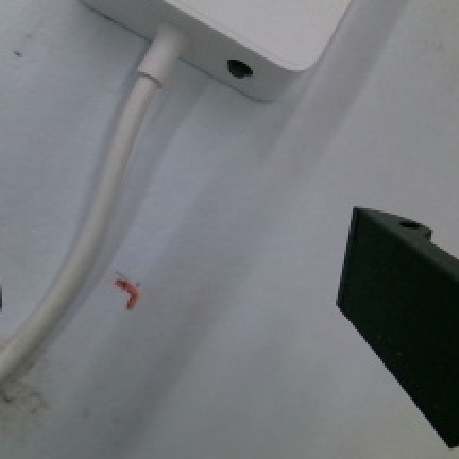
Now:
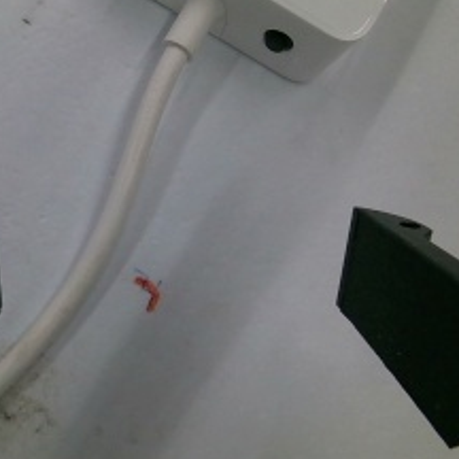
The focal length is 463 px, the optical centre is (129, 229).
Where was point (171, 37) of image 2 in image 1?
[142, 67]
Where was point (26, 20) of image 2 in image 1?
[17, 52]
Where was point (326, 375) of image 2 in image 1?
[288, 365]
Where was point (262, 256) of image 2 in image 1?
[230, 259]
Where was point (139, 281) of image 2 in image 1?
[119, 283]
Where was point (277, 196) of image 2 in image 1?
[244, 205]
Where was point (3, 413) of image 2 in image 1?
[3, 396]
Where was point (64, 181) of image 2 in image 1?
[53, 196]
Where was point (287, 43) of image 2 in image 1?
[247, 71]
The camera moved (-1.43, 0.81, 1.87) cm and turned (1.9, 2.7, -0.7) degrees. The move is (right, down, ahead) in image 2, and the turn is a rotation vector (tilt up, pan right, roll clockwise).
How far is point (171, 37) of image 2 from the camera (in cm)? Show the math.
In image 1: (142, 67)
Lens distortion: small
With the camera's turn undone = (142, 67) rotated by (-1.9, -2.7, 0.7) degrees = (122, 84)
Parallax in x = 122 - 171 = -49 px
Pixels from centre = 122 - 129 = -7 px
Depth = (focal length · move right - pixels from centre · move ahead) / parallax = (463 · (-1.43) - (-7) · 1.87) / (-49) = (-662.09 - (-13.09)) / (-49) = -649 / (-49) = 13.2 cm
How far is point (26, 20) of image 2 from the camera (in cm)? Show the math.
In image 1: (17, 52)
Lens distortion: small
With the camera's turn undone = (17, 52) rotated by (-1.9, -2.7, 0.7) degrees = (-3, 66)
Parallax in y = 66 - 20 = 46 px
Pixels from centre = 66 - 229 = -163 px
Depth = (focal length · move down - pixels from centre · move ahead) / parallax = (463 · 0.81 - (-163) · 1.87) / 46 = (375.03 - (-304.81)) / 46 = 679.84 / 46 = 14.8 cm
